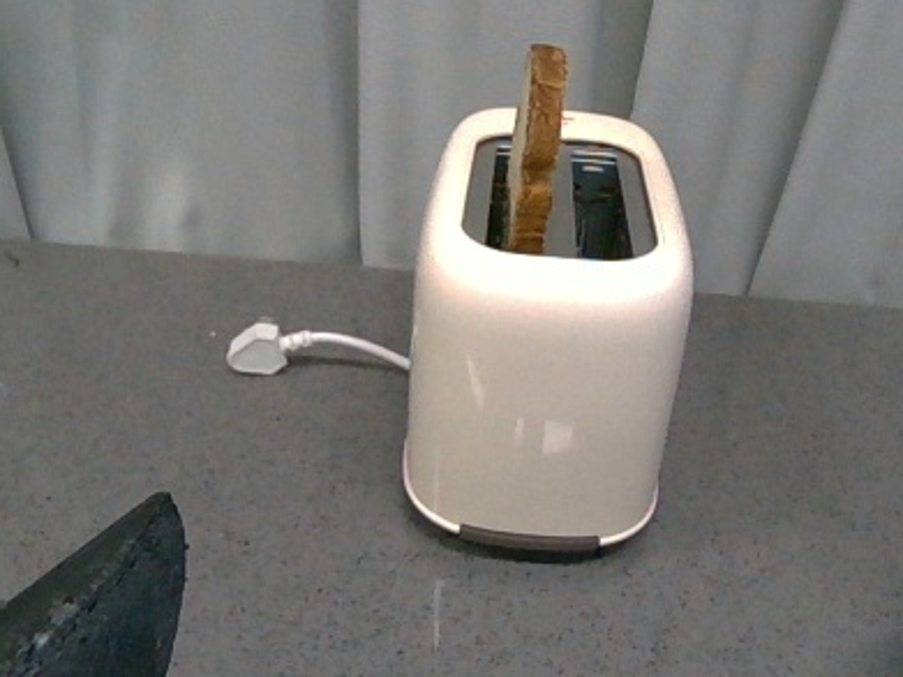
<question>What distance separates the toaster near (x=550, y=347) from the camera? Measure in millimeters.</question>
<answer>approximately 405 millimeters</answer>
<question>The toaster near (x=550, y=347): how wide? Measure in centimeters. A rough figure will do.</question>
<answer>approximately 12 centimeters</answer>
